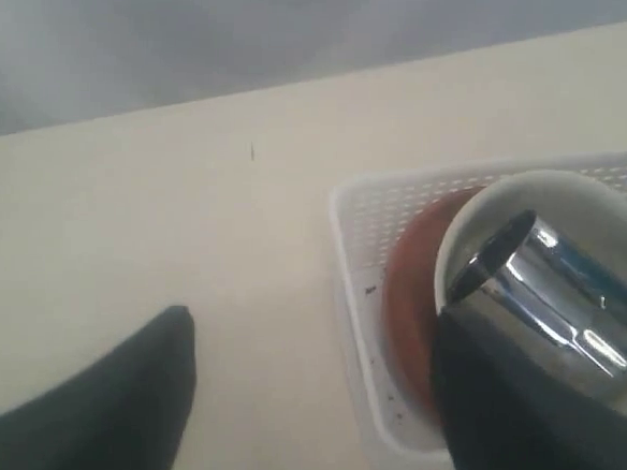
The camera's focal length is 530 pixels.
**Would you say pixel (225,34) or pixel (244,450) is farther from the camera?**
pixel (225,34)

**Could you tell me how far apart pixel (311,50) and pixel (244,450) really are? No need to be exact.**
about 33cm

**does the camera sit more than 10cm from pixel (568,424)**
no

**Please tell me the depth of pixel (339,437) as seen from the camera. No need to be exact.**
about 30cm

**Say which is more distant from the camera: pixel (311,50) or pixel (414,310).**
pixel (311,50)

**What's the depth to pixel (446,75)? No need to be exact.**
about 49cm

